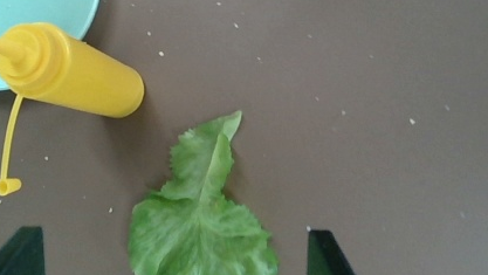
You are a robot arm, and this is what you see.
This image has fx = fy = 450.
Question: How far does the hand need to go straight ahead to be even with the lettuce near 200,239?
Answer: Around 19 cm.

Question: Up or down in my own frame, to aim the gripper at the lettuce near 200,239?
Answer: Down.

